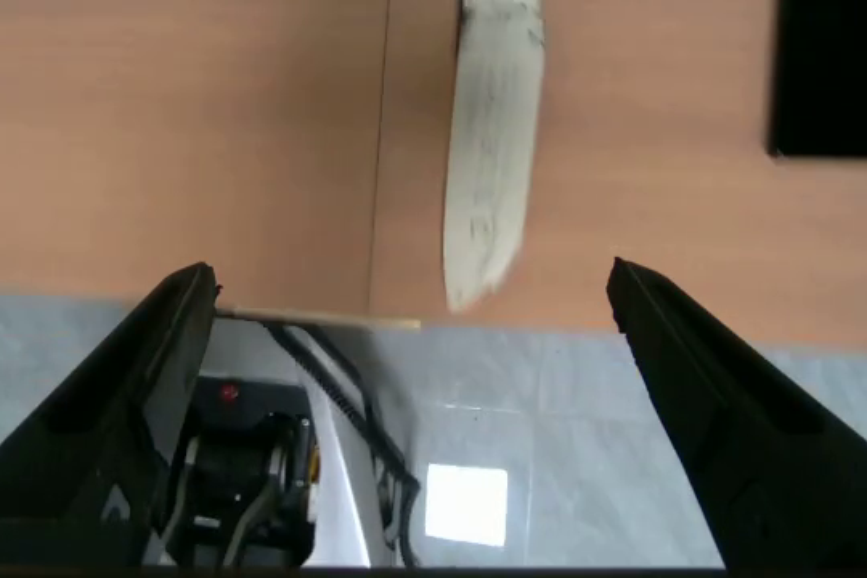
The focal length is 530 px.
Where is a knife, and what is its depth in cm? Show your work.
Position in the image: (490, 145)
Edges: (449, 152), (531, 159)
Size in the image = √((531 − 449)² + (159 − 152)²) = 82 px
Physical size ≈ 3.9 cm
Depth = focal length × physical size ÷ size in the image = 530 × 3.9 ÷ 82 = 25.2 cm
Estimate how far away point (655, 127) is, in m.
0.271
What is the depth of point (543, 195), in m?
0.280
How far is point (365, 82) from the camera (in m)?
0.282
